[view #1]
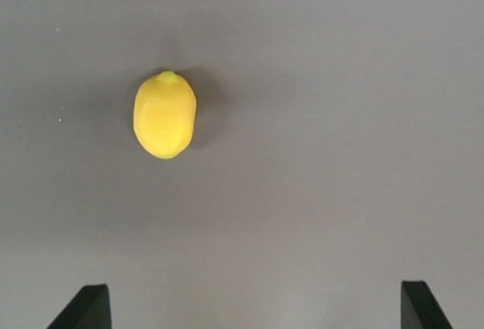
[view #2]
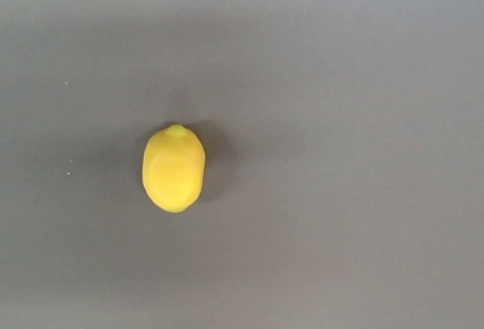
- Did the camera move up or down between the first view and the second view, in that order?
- Up
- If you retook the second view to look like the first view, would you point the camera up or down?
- Down
